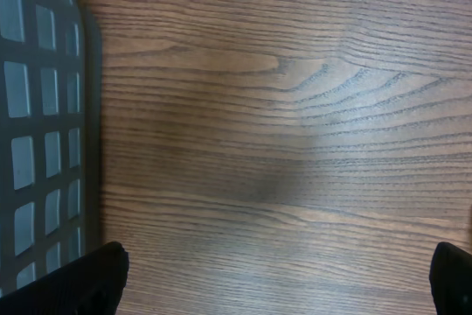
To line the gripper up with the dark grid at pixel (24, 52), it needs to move 4.8 inches to the left.
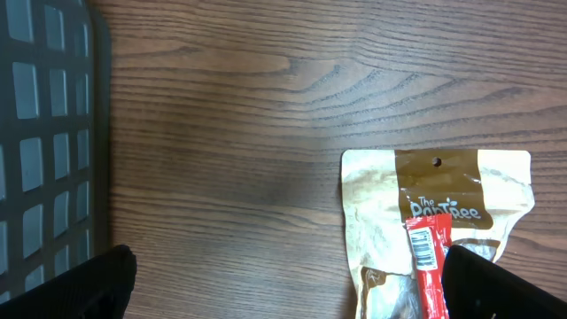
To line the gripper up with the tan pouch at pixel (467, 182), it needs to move 6.0 inches to the right.
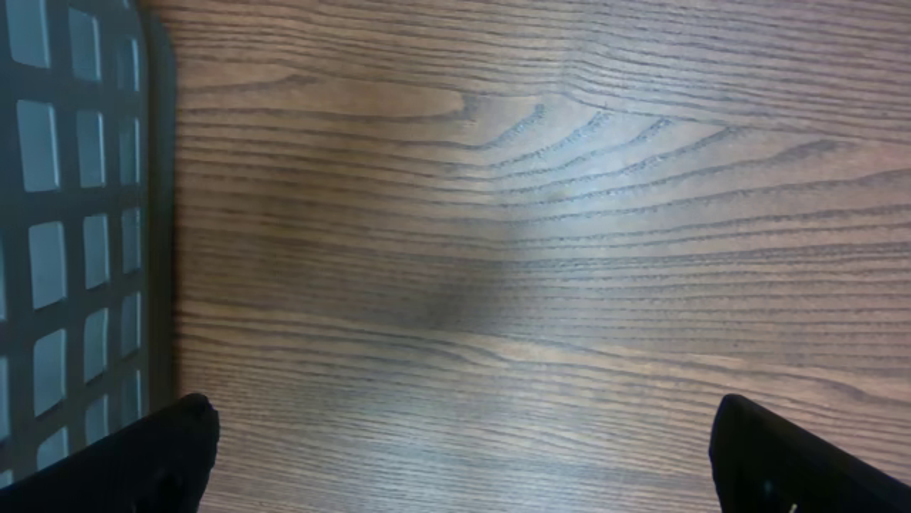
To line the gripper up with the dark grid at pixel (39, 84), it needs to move 4.8 inches to the left.
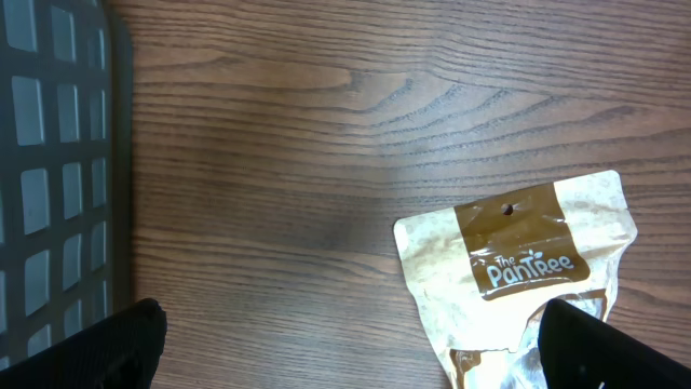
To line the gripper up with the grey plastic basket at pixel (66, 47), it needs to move 4.9 inches to the left.
